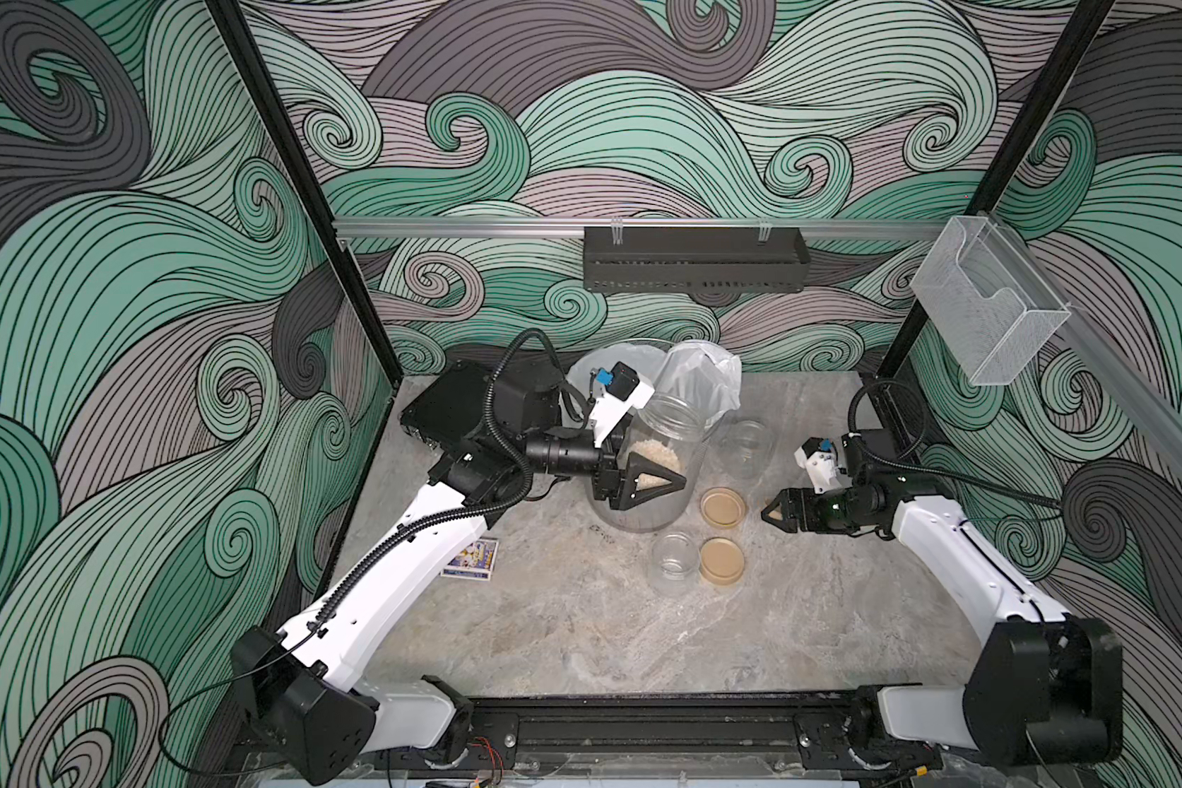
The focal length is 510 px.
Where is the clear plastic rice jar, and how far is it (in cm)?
(747, 448), 99.5 cm
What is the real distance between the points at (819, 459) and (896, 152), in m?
0.551
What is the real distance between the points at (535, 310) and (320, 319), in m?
0.423
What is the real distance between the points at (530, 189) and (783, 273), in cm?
48.1
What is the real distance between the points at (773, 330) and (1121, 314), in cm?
58.7
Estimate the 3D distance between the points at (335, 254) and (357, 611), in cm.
82.1
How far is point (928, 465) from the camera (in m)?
1.113
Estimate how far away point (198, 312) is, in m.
0.692
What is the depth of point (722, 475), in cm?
105.9
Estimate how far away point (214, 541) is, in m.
0.725
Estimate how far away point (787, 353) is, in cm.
123.3
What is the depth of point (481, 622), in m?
0.866
